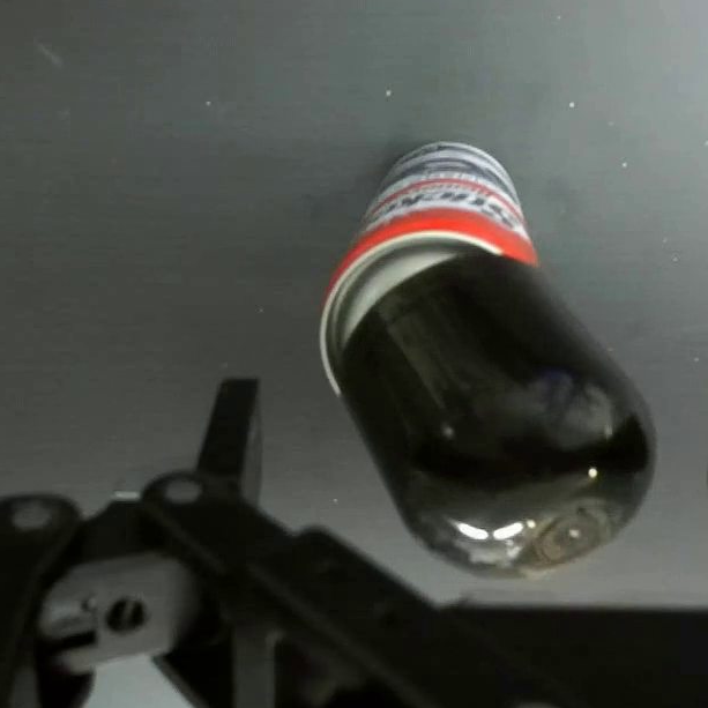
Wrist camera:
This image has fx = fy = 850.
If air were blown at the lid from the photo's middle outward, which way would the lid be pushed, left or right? Right
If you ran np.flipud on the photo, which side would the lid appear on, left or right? Right
